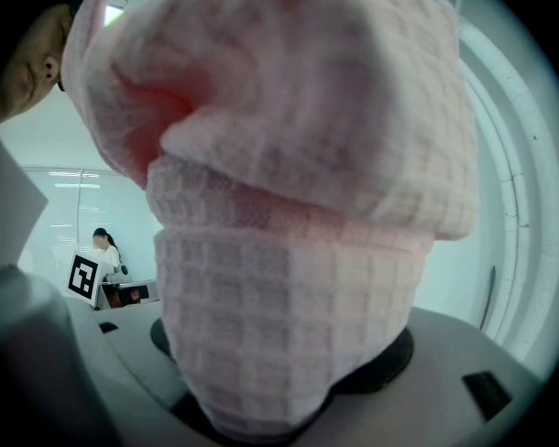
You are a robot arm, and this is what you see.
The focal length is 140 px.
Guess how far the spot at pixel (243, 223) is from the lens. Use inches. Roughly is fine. 3 inches from the camera.
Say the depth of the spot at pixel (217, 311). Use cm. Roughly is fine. It's 7 centimetres away.
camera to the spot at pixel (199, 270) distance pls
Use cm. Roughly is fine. I'd say 8 centimetres.
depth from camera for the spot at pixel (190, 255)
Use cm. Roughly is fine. That's 8 centimetres.
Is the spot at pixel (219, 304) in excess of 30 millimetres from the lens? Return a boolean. true
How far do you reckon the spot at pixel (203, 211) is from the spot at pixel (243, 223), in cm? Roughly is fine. That's roughly 3 centimetres.
